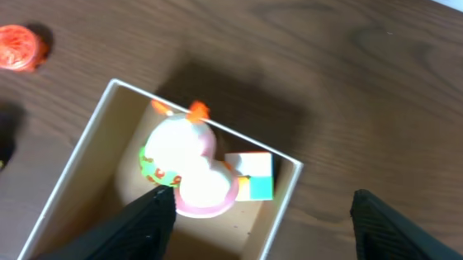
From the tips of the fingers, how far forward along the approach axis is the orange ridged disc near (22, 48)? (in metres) 0.235
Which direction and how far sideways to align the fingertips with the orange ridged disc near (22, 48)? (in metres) left 0.278
